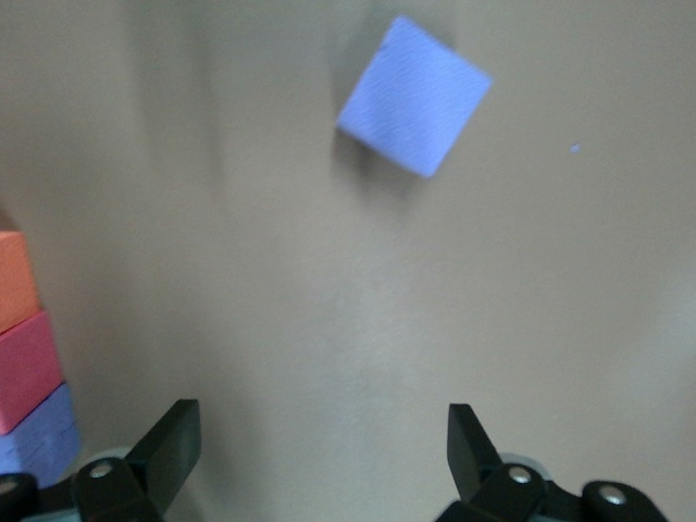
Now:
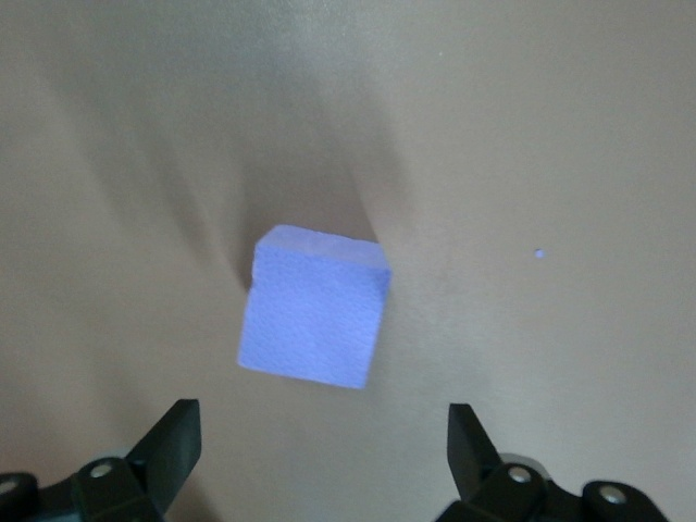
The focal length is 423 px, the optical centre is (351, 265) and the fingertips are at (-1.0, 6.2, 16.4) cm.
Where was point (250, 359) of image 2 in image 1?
[353, 117]
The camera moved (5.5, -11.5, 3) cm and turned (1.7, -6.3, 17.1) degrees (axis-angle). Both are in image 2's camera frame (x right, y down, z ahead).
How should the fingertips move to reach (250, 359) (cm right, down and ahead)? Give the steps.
Same point in image 1: (353, 117)
Lens distortion: small
With the camera's turn undone = (353, 117) rotated by (-1.7, 6.3, -17.1) degrees = (357, 130)
Disparity in y = 130 - 359 = -229 px
Pixels from centre = 130 - 265 = -135 px
Depth = (focal length * move down - pixels from centre * move ahead) / disparity = (423 * (-11.5) - (-135) * 3) / (-229) = (-4864.5 - (-405)) / (-229) = -4459.5 / (-229) = 19.5 cm
Right of the camera = (x - centre x) * depth / focal length = (250 - 351) * 19.5 / 423 = -4.7 cm
Down from the camera = (y - centre y) * depth / focal length = (359 - 265) * 19.5 / 423 = 4.3 cm
From the fingertips = (right, down, depth) - fingertips = (-4.7, 4.3, 19.5) - (-1.0, 6.2, 16.4) = (-3.7, -1.9, 3.1) cm
Between the fingers? no
